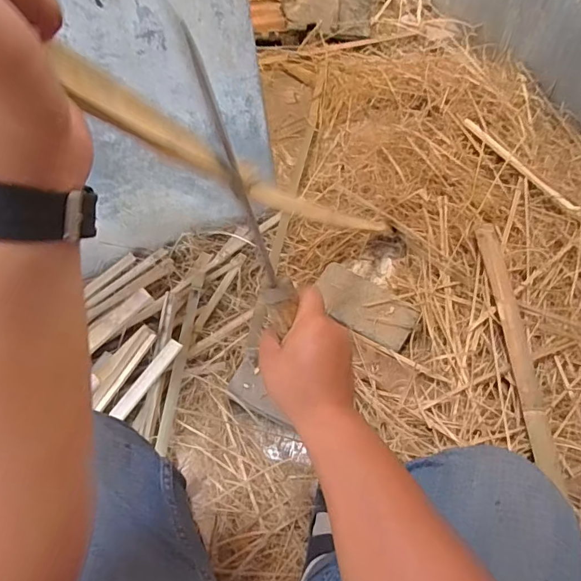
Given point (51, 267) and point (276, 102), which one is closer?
point (51, 267)

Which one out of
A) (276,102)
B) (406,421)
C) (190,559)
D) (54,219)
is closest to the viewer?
(54,219)

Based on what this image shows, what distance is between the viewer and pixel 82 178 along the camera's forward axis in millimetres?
214

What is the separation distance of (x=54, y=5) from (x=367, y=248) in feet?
2.67

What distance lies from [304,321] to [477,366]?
49.5 centimetres

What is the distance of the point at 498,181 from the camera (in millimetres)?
958

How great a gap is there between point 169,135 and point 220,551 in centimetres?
65.0

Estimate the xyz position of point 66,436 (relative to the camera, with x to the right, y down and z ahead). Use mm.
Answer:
(-103, 69, 212)

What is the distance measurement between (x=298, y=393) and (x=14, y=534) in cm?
22.4

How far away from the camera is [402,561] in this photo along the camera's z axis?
0.28 meters

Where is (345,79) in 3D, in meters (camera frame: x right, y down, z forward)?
(0.144, -0.527, 1.190)

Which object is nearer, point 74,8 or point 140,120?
point 140,120

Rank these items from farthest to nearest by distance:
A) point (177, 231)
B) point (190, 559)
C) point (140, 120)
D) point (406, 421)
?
point (177, 231) > point (406, 421) > point (190, 559) > point (140, 120)

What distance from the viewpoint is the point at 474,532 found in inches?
13.07

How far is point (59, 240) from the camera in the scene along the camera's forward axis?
7.71 inches

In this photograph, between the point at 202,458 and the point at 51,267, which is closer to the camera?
the point at 51,267

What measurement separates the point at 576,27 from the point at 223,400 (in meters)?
1.01

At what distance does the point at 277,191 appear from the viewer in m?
0.96

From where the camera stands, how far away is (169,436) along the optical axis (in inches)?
30.15

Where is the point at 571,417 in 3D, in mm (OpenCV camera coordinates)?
(478, 216, 711)

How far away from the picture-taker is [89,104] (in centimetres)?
24.3

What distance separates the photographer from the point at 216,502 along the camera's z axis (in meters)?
0.73

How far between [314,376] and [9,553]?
23.9cm
